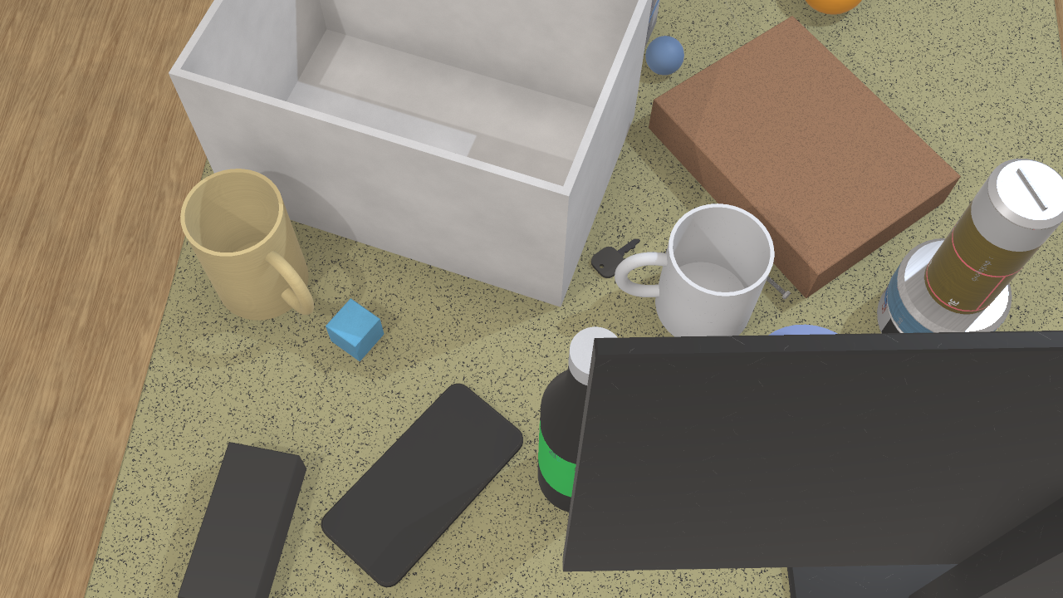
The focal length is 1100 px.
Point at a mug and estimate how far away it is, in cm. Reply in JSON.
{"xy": [711, 262], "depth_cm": 90.6}
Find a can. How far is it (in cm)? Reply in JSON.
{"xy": [995, 237], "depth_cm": 72.0}
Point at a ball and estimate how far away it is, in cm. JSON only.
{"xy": [664, 55], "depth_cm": 96.8}
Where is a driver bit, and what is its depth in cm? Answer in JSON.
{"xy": [1032, 188], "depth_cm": 70.2}
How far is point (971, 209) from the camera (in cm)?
73.7
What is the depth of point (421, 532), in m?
0.801
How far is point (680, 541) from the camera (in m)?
0.634
